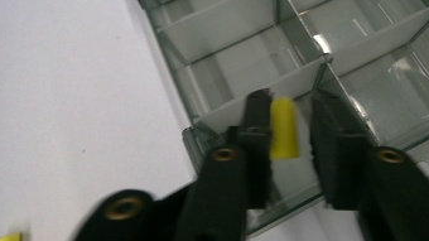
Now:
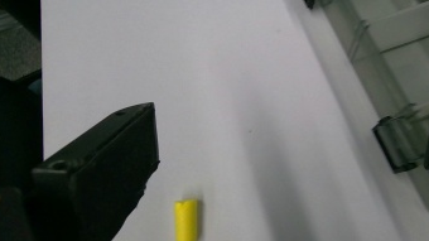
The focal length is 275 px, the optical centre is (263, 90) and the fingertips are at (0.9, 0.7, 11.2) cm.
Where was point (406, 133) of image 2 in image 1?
[196, 143]
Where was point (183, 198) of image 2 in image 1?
[8, 232]
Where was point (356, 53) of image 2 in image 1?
[172, 64]
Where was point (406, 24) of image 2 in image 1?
[228, 19]
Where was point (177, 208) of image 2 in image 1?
out of view
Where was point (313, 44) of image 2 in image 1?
[151, 49]
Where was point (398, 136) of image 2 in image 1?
[191, 146]
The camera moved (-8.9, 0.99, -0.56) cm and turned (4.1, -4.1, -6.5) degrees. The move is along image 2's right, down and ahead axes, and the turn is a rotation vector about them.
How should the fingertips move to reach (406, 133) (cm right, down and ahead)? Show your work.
In image 1: (196, 143)
Lens distortion: small
Without the rotation = (196, 143) rotated by (-4.1, 4.1, 6.5) degrees = (209, 156)
Disparity in x = 209 - 406 = -197 px
Pixels from centre = 209 - 263 = -54 px
Depth = (focal length * move right - pixels from centre * move ahead) / disparity = (275 * (-8.9) - (-54) * (-0.56)) / (-197) = (-2447.5 - 30.24) / (-197) = -2477.74 / (-197) = 12.6 cm
Right of the camera = (x - centre x) * depth / focal length = (406 - 263) * 12.6 / 275 = 6.6 cm
Down from the camera = (y - centre y) * depth / focal length = (133 - 90) * 12.6 / 275 = 2.0 cm
From the fingertips = (right, down, depth) - fingertips = (6.6, 2.0, 12.6) - (0.9, 0.7, 11.2) = (5.7, 1.3, 1.4) cm
Between the fingers? no
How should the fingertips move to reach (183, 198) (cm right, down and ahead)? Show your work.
In image 1: (8, 232)
Lens distortion: small
Without the rotation = (8, 232) rotated by (-4.1, 4.1, 6.5) degrees = (20, 219)
Disparity in x = 20 - 183 = -163 px
Pixels from centre = 20 - 263 = -243 px
Depth = (focal length * move right - pixels from centre * move ahead) / disparity = (275 * (-8.9) - (-243) * (-0.56)) / (-163) = (-2447.5 - 136.08) / (-163) = -2583.58 / (-163) = 15.9 cm
Right of the camera = (x - centre x) * depth / focal length = (183 - 263) * 15.9 / 275 = -4.6 cm
Down from the camera = (y - centre y) * depth / focal length = (198 - 90) * 15.9 / 275 = 6.2 cm
From the fingertips = (right, down, depth) - fingertips = (-4.6, 6.2, 15.9) - (0.9, 0.7, 11.2) = (-5.5, 5.5, 4.7) cm
Between the fingers? no
